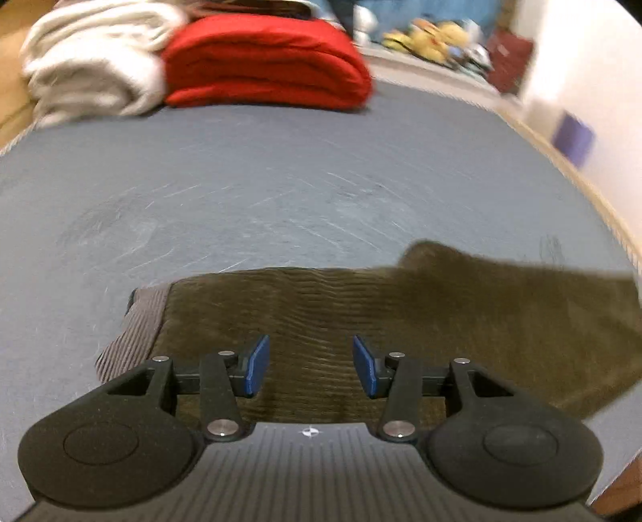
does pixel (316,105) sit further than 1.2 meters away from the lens No
